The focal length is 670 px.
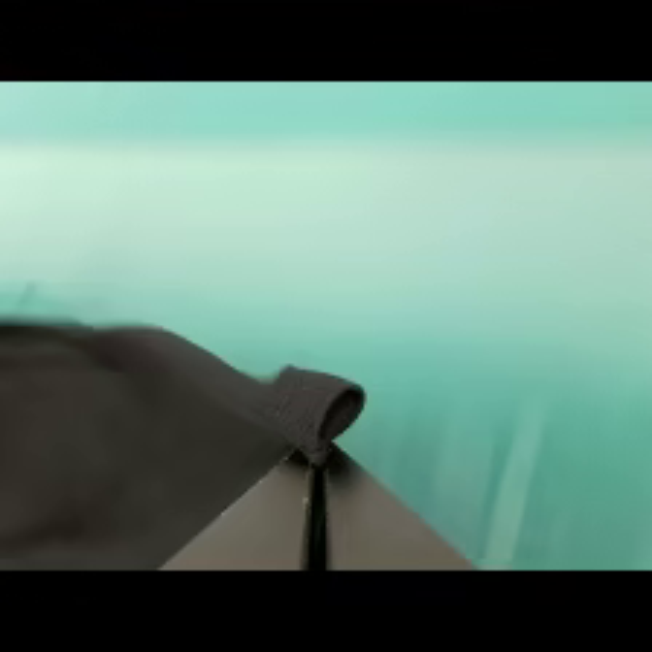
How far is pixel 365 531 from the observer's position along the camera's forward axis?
0.119 m

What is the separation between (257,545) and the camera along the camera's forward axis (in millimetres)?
111

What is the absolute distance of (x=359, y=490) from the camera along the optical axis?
137mm

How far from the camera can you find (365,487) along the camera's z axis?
138 mm
